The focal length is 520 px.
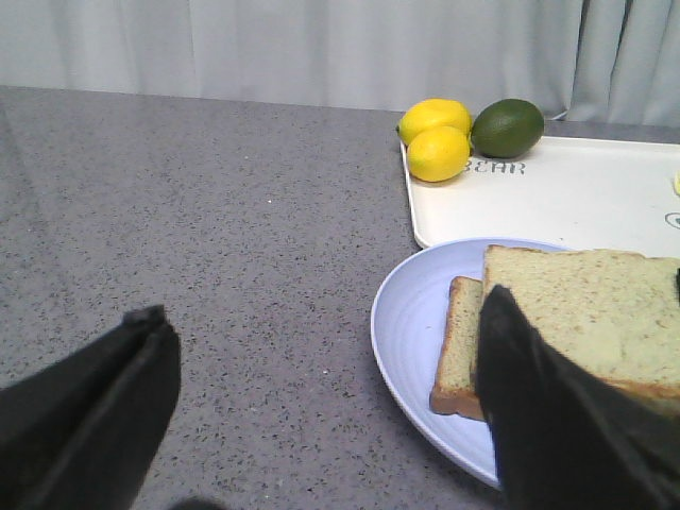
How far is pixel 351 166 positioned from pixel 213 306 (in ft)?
0.874

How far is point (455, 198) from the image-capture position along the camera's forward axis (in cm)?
53.7

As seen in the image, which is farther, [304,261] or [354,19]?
[354,19]

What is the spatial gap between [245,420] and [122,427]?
238mm

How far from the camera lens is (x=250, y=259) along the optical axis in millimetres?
436

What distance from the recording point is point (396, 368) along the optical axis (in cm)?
32.6

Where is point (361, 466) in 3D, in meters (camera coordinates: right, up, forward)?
(0.011, -0.128, 0.285)

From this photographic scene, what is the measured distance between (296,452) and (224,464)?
0.039 metres

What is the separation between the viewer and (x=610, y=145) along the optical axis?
659 mm

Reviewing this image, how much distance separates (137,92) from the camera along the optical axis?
743mm

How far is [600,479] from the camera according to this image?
72mm

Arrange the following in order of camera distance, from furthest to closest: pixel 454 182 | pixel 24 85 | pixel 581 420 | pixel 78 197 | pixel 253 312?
1. pixel 24 85
2. pixel 454 182
3. pixel 78 197
4. pixel 253 312
5. pixel 581 420

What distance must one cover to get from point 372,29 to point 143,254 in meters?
0.432

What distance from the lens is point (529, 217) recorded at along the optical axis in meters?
0.511

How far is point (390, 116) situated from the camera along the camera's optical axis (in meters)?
0.730

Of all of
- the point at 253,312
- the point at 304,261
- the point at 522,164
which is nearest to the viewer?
the point at 253,312

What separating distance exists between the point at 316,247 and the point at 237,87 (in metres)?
0.373

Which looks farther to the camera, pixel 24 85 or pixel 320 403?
pixel 24 85

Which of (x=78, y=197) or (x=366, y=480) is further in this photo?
(x=78, y=197)

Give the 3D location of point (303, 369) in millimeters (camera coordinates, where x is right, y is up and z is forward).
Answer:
(-24, -90, 340)

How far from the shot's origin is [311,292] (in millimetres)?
405

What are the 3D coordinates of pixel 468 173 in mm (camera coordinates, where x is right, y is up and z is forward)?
(142, 65, 585)

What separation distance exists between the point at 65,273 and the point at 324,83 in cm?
44.6
